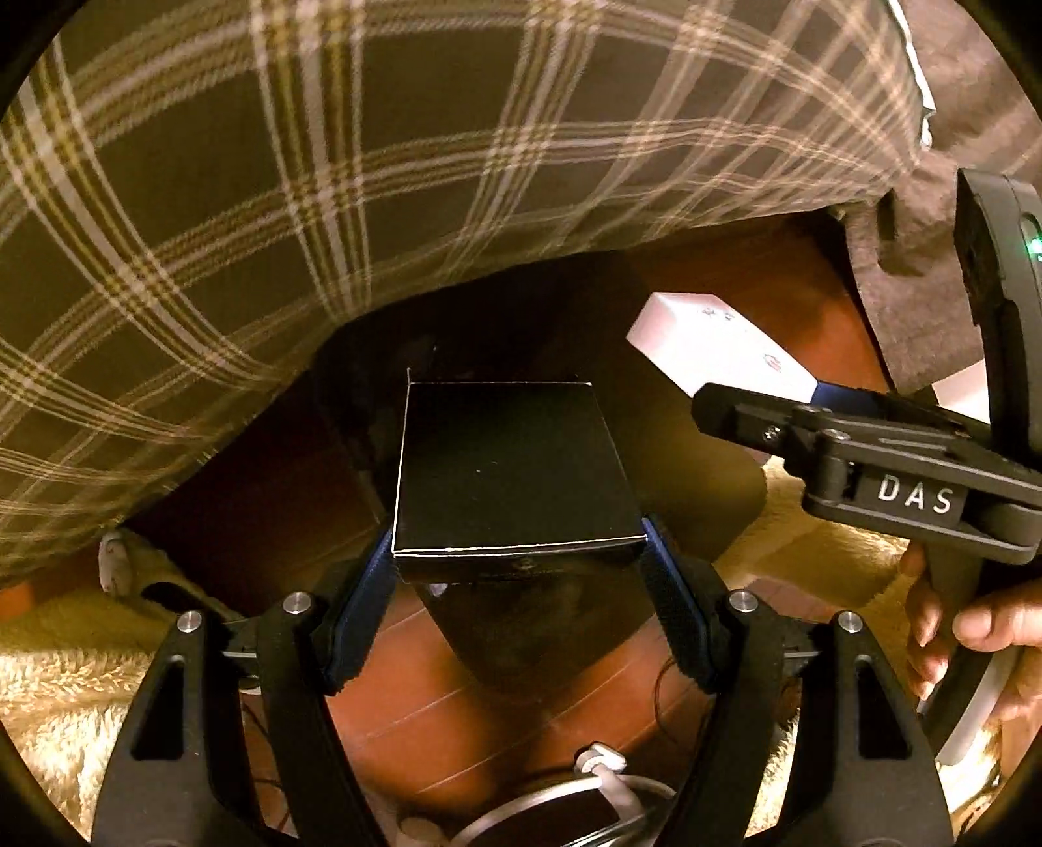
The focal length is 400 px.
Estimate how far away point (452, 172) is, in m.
0.073
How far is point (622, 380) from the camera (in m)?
0.211
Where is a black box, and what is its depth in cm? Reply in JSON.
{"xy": [512, 481], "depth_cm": 11.6}
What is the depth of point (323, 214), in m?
0.064
